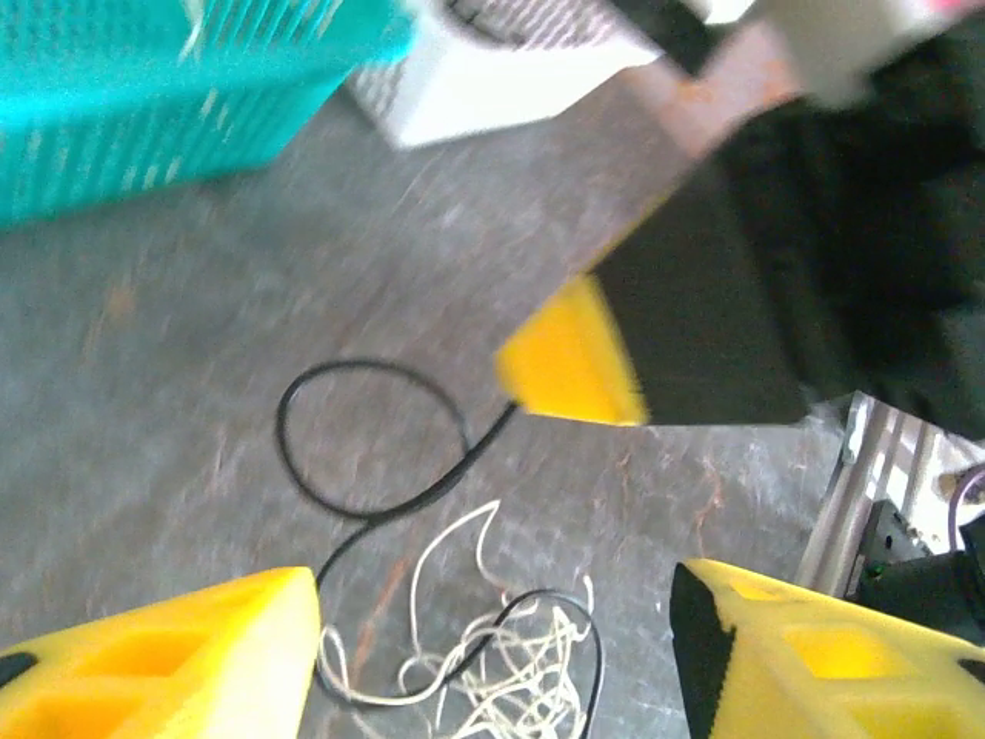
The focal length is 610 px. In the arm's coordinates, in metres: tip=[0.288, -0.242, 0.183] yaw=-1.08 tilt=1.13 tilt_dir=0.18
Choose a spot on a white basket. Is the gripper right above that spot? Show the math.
White basket: pixel (464, 83)
Where the gripper would land: (245, 695)
Gap right in the picture ≈ 0.036 m
Gap up in the picture ≈ 0.295 m
Picture right, in the arm's axes = (cos(yaw), sin(yaw)) = (cos(-1.08), sin(-1.08)) = (0.471, -0.882)
Picture up, in the arm's axes = (-sin(yaw), cos(yaw)) = (0.882, 0.471)
Move = gap right × picture right + gap up × picture up = 0.036 × (0.471, -0.882) + 0.295 × (0.882, 0.471) = (0.277, 0.107) m
Target = tip + move = (0.288, -0.242) + (0.277, 0.107) = (0.565, -0.135) m
Distance to move = √(0.277² + 0.107²) = 0.297 m
Lined up (within 0.02 m)? 0.297 ≥ 0.02, so no
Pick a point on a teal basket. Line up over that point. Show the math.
Teal basket: pixel (131, 96)
Where the gripper would land: (245, 695)
Gap right in the picture ≈ -0.089 m
Gap up in the picture ≈ 0.151 m
Picture right, in the arm's axes = (cos(yaw), sin(yaw)) = (cos(-1.08), sin(-1.08)) = (0.471, -0.882)
Picture up, in the arm's axes = (-sin(yaw), cos(yaw)) = (0.882, 0.471)
Move = gap right × picture right + gap up × picture up = -0.089 × (0.471, -0.882) + 0.151 × (0.882, 0.471) = (0.091, 0.150) m
Target = tip + move = (0.288, -0.242) + (0.091, 0.150) = (0.379, -0.092) m
Distance to move = √(0.091² + 0.150²) = 0.175 m
Lined up before the move (within 0.02 m)? 0.175 ≥ 0.02, so no
